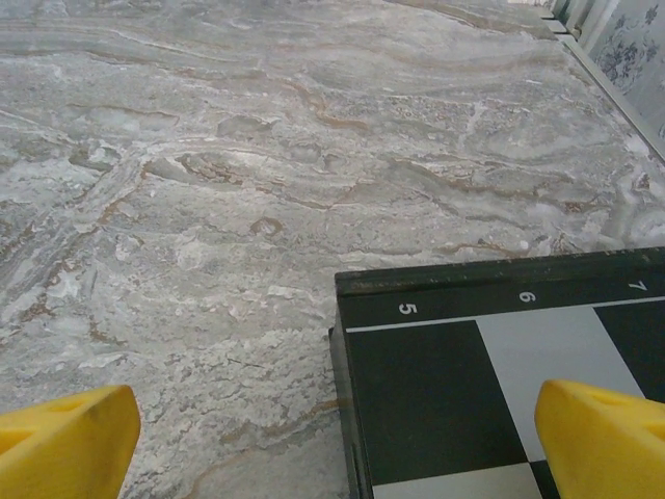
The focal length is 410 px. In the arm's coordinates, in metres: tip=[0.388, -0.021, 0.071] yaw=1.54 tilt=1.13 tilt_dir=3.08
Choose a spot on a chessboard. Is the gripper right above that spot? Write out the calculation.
Chessboard: at (447, 350)
Going straight down, the gripper lands at: (329, 458)
Gap right in the image ≈ 0.032 m
Gap up in the image ≈ 0.019 m
Image right, in the arm's axes = (cos(yaw), sin(yaw)) = (cos(1.54), sin(1.54)) = (0.031, 1.000)
Image up, in the arm's axes = (-sin(yaw), cos(yaw)) = (-1.000, 0.031)
Move = gap right × image right + gap up × image up = 0.032 × (0.031, 1.000) + 0.019 × (-1.000, 0.031) = (-0.018, 0.033) m
New position = tip + move = (0.388, -0.021) + (-0.018, 0.033) = (0.370, 0.012) m
Length of the move = √((-0.018)² + 0.033²) = 0.038 m
Lined up (within 0.02 m)? 0.038 ≥ 0.02, so no
